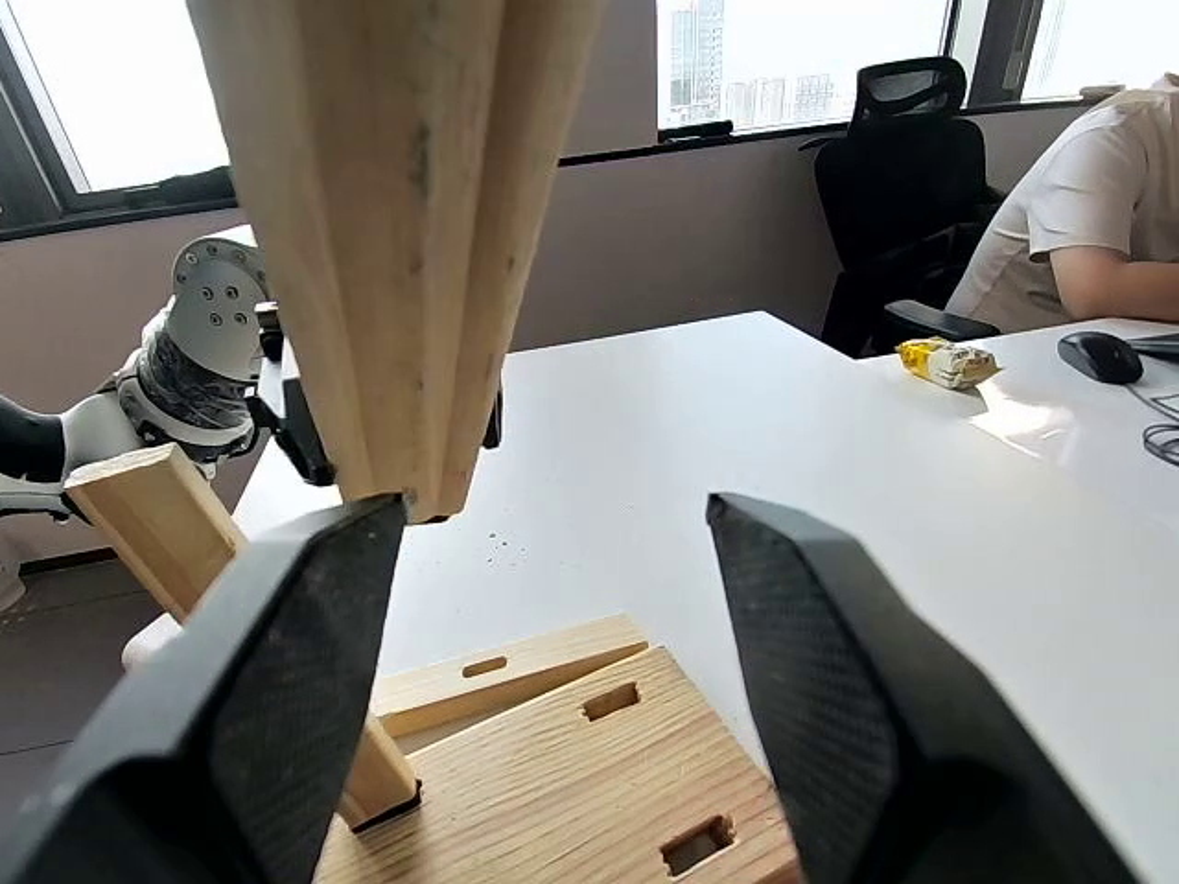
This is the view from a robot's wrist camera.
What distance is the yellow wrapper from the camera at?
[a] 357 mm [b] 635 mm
b
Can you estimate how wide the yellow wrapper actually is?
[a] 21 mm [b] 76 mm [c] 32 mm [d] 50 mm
d
